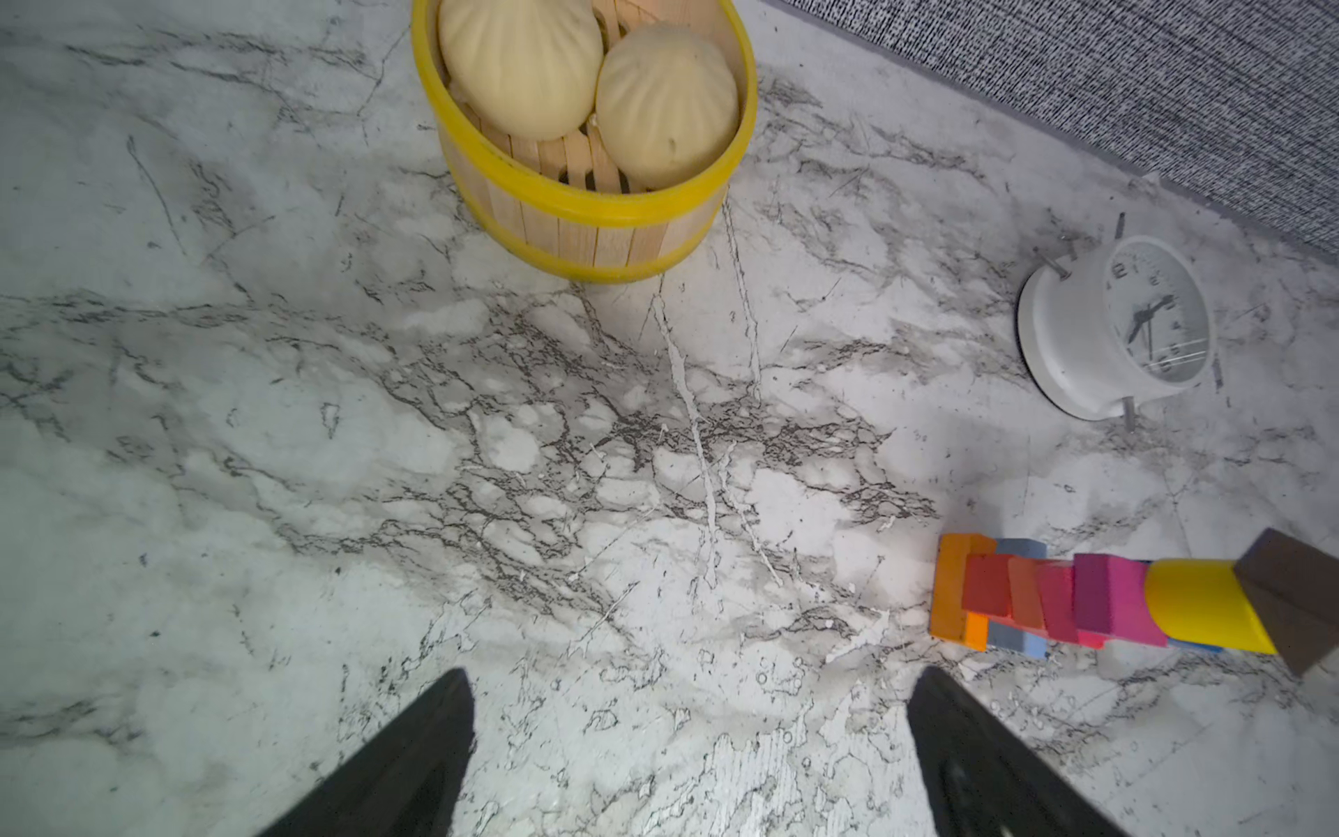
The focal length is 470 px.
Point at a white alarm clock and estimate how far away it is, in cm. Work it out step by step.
Position in the image: (1113, 309)
Opposite edges: (1092, 251), (1138, 405)
Size in pixels = sqrt((1138 - 1092)^2 + (405 - 251)^2) = 161 px
True size: about 9.9 cm
Distance = focal length * true size / size in pixels = 470 * 9.9 / 161 = 28.9 cm
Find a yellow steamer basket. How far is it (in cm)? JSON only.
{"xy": [551, 196], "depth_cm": 20.3}
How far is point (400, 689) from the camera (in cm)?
20.8
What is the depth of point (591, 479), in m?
0.246
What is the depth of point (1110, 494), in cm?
33.4
